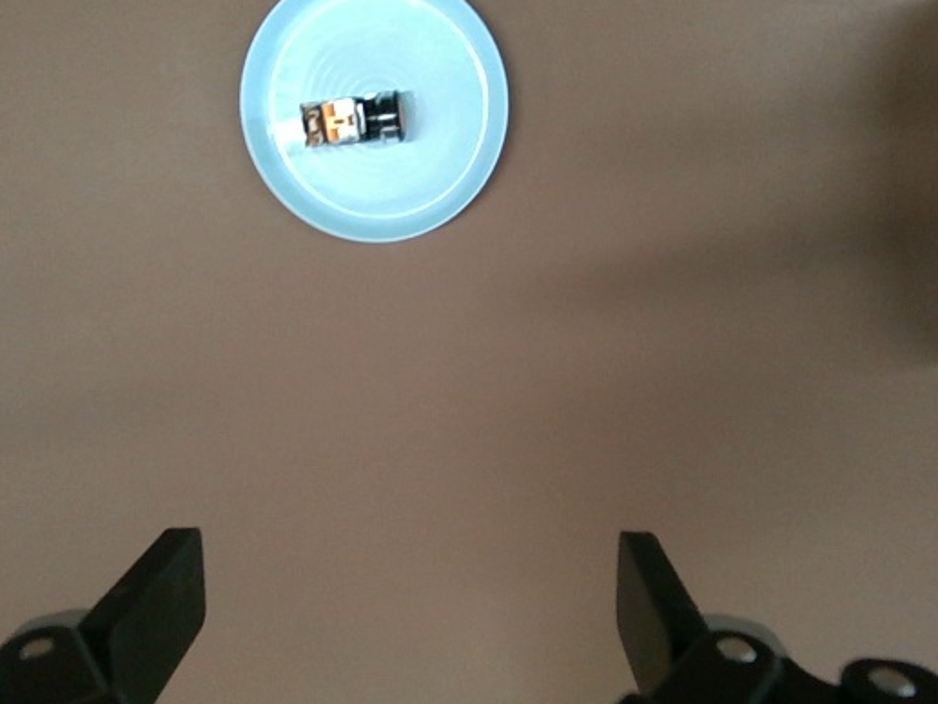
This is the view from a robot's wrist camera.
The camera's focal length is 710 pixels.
the blue plate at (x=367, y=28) ahead of fingertips along the tool axis:
33 cm
end effector lateral offset to the blue plate:
5 cm left
vertical end effector jog to the blue plate in wrist frame:
22 cm up
